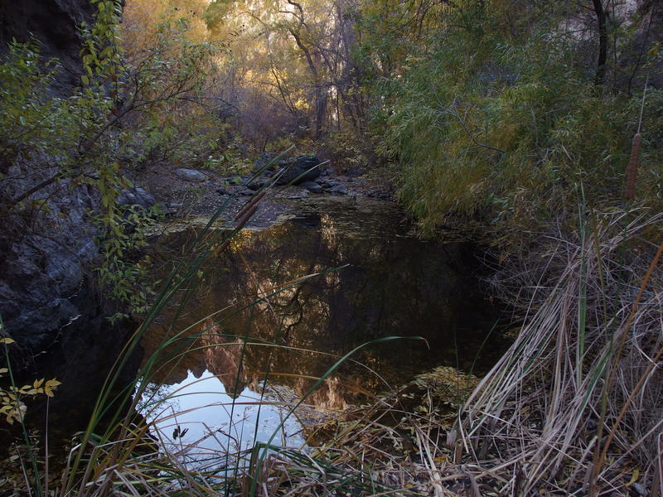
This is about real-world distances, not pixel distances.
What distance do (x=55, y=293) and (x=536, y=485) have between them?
12.8ft

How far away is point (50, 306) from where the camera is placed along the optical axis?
12.7 ft

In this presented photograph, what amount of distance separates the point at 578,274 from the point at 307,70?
18.4 meters

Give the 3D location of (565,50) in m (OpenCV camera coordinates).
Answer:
(2.47, -2.09, 4.89)

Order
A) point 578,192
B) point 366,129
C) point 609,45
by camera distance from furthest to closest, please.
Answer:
point 366,129, point 609,45, point 578,192

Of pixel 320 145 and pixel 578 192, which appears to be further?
pixel 320 145

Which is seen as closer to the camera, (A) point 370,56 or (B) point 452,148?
(B) point 452,148

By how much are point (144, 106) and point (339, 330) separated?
2.60 m

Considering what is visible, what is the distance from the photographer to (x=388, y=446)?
2.49 metres

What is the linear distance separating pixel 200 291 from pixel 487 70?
4.57 meters

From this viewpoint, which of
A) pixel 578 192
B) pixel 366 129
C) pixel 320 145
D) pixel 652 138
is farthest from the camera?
pixel 320 145

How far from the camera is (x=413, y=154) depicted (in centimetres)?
691

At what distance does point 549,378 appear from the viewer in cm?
269

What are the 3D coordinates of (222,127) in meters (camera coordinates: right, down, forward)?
(-1.16, -1.29, 4.92)

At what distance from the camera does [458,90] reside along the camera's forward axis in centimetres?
575

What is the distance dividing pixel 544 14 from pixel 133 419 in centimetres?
618

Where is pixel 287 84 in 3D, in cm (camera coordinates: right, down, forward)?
(-184, -681, 1930)

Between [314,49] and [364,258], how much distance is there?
12.6 metres

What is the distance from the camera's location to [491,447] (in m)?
2.31

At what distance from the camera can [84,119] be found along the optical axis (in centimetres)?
284

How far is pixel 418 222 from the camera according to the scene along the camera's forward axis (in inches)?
312

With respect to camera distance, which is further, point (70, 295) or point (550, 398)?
point (70, 295)

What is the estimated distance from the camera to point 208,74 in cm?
373
